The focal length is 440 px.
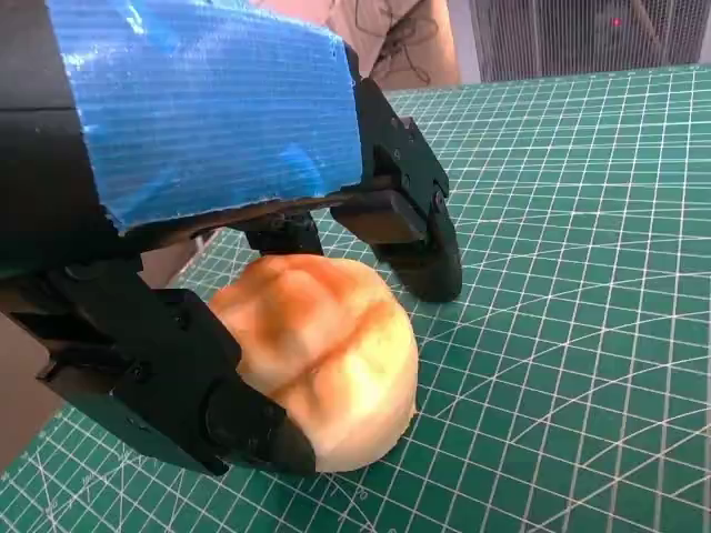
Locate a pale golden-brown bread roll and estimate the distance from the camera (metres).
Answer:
(323, 355), 0.115 metres

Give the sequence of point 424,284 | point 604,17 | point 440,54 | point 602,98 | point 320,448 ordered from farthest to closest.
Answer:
point 440,54 → point 604,17 → point 602,98 → point 424,284 → point 320,448

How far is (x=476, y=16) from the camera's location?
1.143m

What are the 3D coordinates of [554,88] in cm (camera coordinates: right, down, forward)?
(12.0, -10.8, 25.9)

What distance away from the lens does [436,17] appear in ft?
7.757

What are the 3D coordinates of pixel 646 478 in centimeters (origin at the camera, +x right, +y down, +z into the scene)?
(7.6, 5.5, 11.3)

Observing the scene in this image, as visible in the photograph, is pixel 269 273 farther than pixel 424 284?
No

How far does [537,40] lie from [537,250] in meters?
1.269

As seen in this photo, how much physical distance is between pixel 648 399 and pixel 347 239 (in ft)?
0.466

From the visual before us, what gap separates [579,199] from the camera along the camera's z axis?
0.620 feet

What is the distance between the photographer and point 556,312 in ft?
0.508

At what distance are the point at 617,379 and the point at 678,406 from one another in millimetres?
16

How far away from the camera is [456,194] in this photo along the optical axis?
0.218 meters

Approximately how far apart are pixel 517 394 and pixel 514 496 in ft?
0.101

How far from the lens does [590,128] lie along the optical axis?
0.221 meters

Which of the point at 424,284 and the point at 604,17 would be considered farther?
the point at 604,17

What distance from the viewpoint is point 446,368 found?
0.153 metres

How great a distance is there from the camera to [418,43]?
2.244 metres
